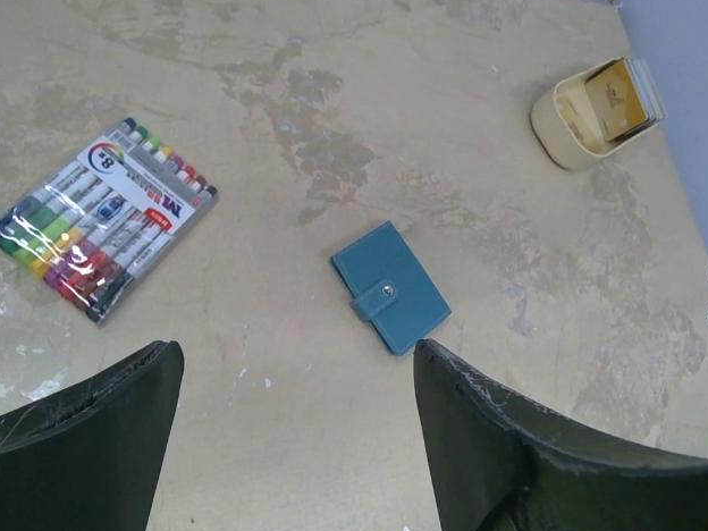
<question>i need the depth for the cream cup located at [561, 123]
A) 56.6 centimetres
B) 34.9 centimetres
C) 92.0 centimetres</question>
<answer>A</answer>
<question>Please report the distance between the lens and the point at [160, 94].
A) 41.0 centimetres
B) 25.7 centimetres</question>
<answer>A</answer>
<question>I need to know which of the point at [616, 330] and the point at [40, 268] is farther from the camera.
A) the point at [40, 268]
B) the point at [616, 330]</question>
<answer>B</answer>
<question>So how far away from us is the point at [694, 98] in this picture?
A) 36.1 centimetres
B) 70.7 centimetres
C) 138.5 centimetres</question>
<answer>B</answer>
